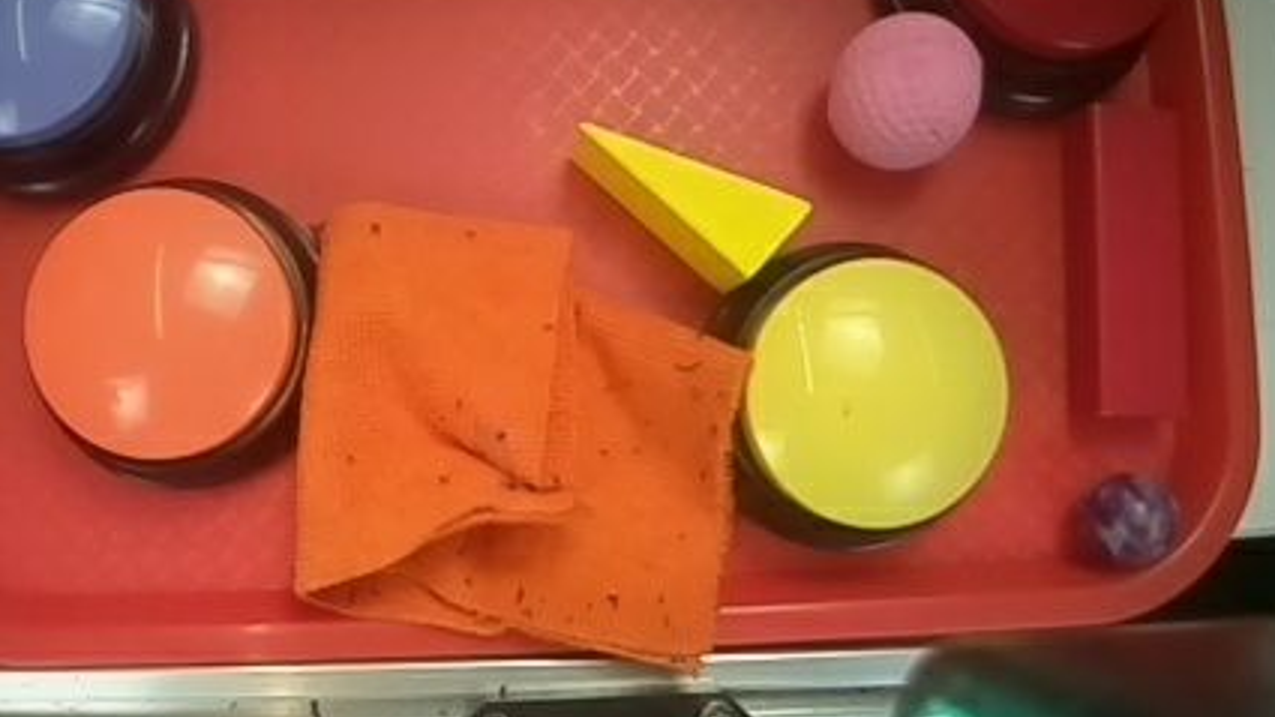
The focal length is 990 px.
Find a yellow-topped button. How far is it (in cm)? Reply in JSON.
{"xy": [877, 394], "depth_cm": 24.5}
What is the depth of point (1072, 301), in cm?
27.3
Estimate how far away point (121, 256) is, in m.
0.238
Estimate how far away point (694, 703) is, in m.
0.256
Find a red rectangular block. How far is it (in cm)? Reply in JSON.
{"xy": [1141, 256], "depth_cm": 26.7}
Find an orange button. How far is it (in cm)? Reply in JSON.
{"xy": [163, 325], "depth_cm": 23.9}
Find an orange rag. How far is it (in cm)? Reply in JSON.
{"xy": [517, 439], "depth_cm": 24.4}
